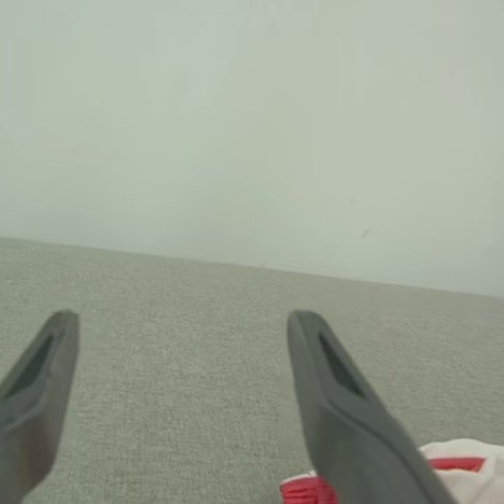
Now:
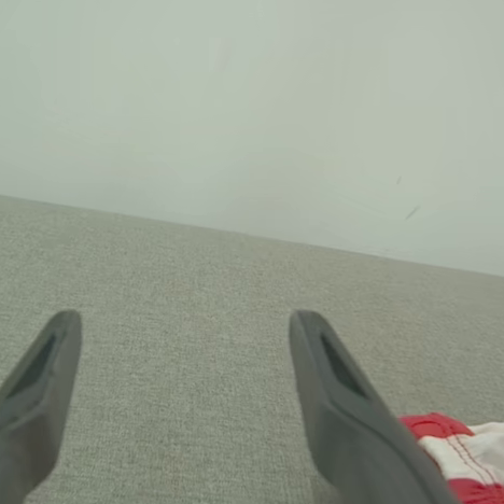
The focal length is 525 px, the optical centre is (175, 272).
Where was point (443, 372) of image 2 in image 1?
[391, 391]
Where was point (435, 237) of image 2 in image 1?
[388, 255]
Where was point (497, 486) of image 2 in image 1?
out of view
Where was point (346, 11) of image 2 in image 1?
[288, 40]
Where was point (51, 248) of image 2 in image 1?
out of view
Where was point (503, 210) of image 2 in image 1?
[451, 226]
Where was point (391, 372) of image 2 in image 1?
hidden
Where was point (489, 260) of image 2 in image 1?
[441, 274]
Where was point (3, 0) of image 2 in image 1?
out of view
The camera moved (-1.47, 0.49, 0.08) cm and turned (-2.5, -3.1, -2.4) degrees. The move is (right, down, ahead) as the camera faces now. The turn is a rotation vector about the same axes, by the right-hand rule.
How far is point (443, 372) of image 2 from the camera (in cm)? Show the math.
In image 1: (391, 391)
Lens distortion: small
Without the rotation = (391, 391) rotated by (2.5, 3.1, 2.4) degrees = (418, 379)
Shift in x = 418 - 443 = -25 px
Pixels from centre = 418 - 175 = 243 px
Depth = (focal length * move right - pixels from centre * move ahead) / shift = (525 * (-1.47) - 243 * 0.08) / (-25) = (-771.75 - 19.44) / (-25) = -791.19 / (-25) = 31.6 cm
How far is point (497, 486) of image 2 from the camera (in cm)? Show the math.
In image 1: out of view, so can't triangulate
Depth by eye ≈ 19.0 cm
